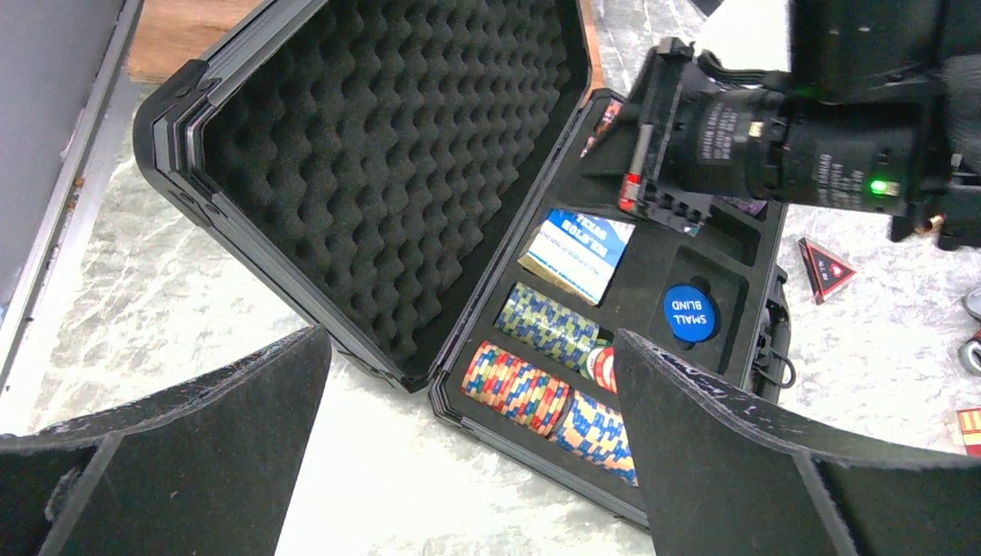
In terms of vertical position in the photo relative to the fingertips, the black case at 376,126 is further up.
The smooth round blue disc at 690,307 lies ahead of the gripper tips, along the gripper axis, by 0.16 meters.
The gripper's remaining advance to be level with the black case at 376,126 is 0.16 meters.
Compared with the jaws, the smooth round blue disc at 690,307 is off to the right.
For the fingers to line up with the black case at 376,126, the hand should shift 0.06 meters left.
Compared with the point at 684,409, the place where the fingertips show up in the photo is higher.
